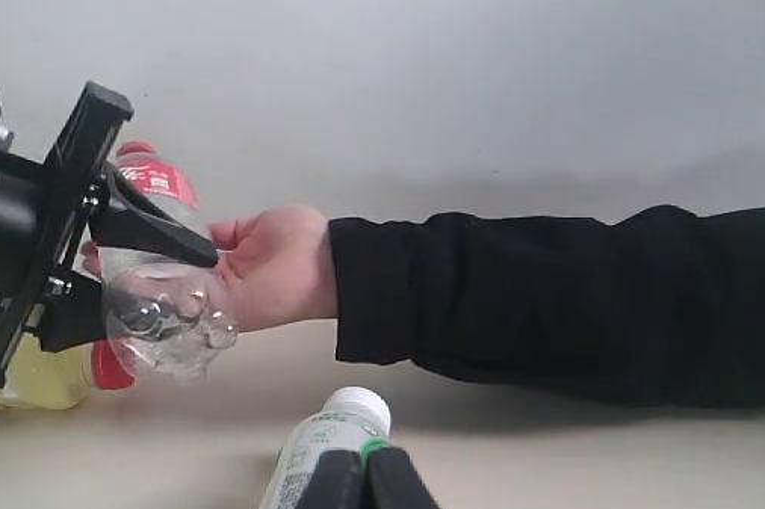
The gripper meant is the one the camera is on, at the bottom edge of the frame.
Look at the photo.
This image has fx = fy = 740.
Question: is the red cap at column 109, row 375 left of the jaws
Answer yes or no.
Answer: yes

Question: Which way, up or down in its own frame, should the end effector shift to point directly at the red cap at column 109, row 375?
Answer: down

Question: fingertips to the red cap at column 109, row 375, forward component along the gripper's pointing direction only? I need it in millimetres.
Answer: 346

